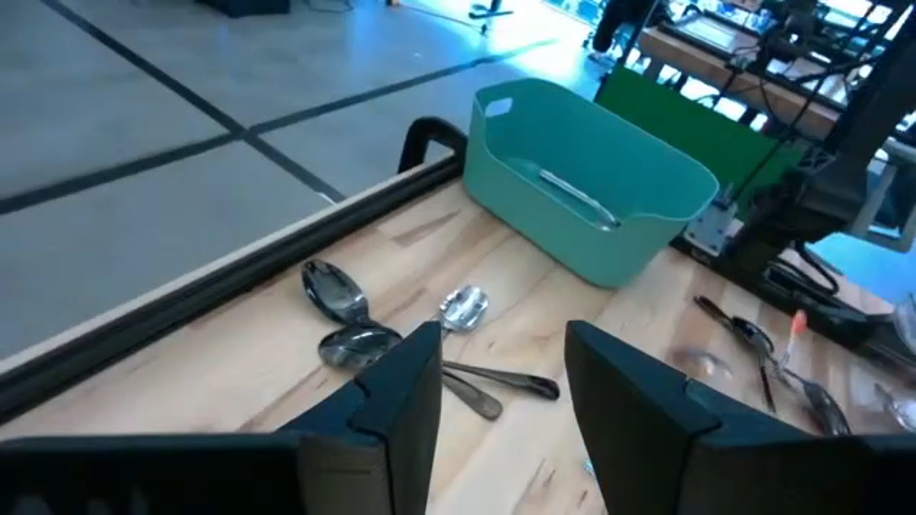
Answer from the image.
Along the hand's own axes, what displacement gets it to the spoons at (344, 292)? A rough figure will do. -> 11cm left / 10cm down / 26cm forward
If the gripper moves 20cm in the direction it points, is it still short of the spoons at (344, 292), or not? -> yes
